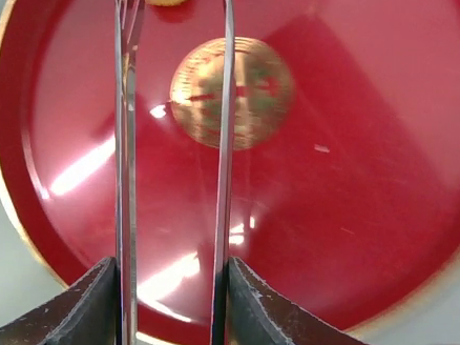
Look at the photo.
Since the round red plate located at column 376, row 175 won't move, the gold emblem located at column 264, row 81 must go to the right in the image to meet it.
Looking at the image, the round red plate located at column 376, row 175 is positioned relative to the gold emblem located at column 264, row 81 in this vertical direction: down.
